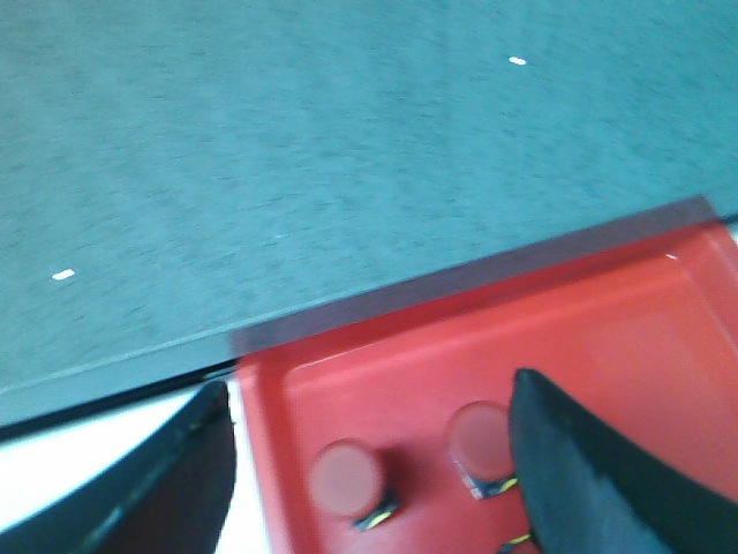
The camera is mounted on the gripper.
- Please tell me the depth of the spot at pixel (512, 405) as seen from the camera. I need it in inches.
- about 4.5 inches
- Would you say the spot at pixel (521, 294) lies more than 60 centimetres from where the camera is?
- nope
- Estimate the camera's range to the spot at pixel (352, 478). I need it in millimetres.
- about 276 millimetres
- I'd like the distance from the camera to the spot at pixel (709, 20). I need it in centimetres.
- about 36.4 centimetres
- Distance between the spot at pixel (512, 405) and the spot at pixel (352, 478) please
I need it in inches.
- about 7.2 inches
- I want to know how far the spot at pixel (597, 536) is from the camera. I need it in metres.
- about 0.079 metres
